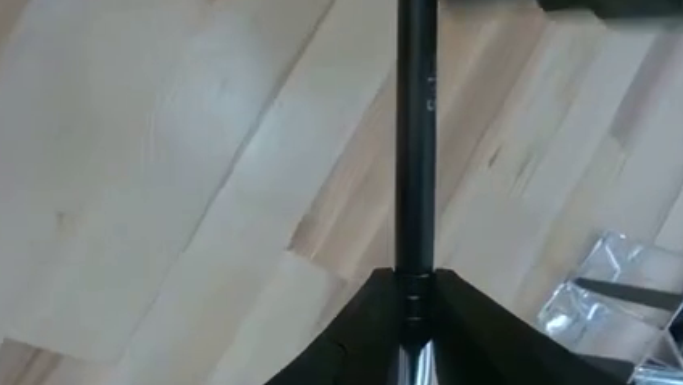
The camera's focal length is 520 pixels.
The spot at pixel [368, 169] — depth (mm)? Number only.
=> 269
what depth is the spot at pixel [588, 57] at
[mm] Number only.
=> 335
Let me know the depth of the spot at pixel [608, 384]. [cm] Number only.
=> 6.0
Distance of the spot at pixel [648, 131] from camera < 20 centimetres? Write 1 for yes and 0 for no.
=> 0
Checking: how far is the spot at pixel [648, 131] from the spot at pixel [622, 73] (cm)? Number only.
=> 6.1
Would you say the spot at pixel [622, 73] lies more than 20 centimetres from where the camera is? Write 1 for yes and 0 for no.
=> 1
